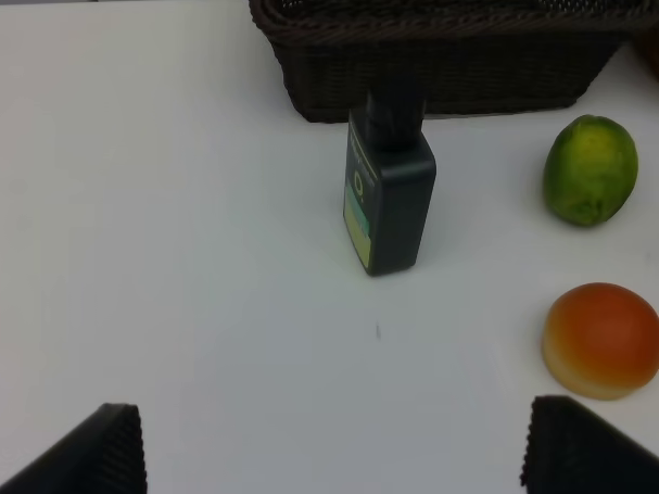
1. In the image, to move the dark basket at 486,54 to the green fruit at 590,175, is the direction down or up?
down
2. Horizontally, relative to the dark basket at 486,54, is the green fruit at 590,175 left or right in the picture?
right
3. Which way, left or right, should the bottle be dragged across the image to reach the green fruit at 590,175?
right
4. can you tell me if the dark basket at 486,54 is down or up from the bottle in the picture?
up
